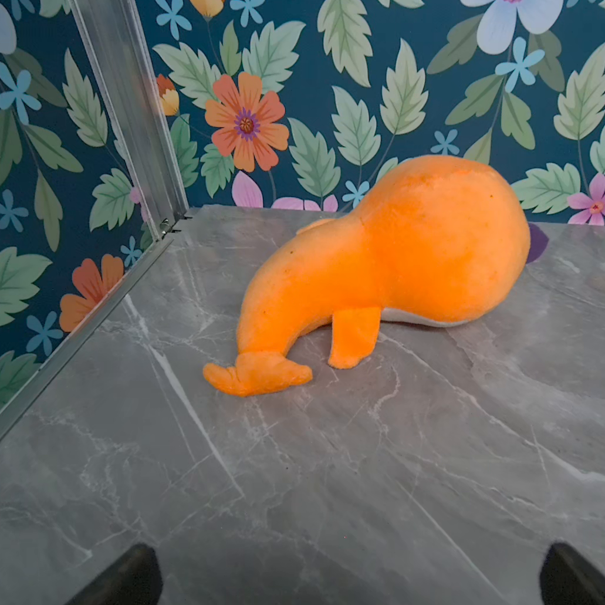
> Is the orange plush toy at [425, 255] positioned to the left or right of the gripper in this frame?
Right.
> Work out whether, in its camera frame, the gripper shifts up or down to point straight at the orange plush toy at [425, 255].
Up.
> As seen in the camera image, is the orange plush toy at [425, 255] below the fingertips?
No.
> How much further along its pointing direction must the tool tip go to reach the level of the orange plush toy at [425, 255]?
16.8 cm.
